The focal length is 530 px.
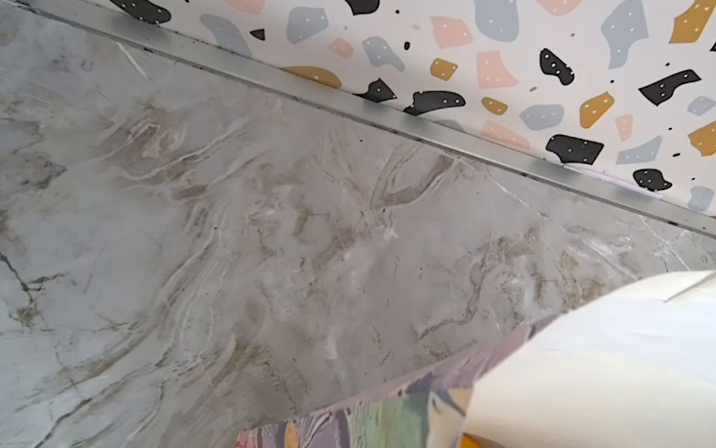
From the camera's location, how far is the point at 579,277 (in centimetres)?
45.1

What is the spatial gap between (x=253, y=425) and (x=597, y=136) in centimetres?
40.0

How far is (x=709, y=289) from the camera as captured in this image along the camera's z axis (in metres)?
0.118

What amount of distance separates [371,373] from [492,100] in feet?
0.861

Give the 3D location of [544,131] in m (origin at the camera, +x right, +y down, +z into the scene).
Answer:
(0.184, -0.081, 0.508)

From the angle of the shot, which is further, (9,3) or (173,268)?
(9,3)

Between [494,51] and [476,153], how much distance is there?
0.083m

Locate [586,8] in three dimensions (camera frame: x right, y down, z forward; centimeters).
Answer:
(17.4, -14.8, 40.1)

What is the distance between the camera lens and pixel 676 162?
514 millimetres

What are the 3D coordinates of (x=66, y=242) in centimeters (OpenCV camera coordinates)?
(-17.9, 1.4, 35.2)

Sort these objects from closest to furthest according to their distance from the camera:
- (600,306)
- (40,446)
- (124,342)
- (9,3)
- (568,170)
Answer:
(600,306)
(40,446)
(124,342)
(9,3)
(568,170)

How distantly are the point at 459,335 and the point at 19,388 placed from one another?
28.1 centimetres

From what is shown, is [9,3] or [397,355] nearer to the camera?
[397,355]

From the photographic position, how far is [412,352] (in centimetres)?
37.7

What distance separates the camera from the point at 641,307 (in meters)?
0.125

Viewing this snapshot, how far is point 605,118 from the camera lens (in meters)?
0.484

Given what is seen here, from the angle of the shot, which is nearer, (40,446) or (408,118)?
(40,446)

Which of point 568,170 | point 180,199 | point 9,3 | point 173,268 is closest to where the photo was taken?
point 173,268

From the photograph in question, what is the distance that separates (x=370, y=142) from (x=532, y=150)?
182mm

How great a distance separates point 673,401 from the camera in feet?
0.551

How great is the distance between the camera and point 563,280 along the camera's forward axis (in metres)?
0.445

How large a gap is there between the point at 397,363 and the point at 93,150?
247 millimetres

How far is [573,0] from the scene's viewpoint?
39.8cm
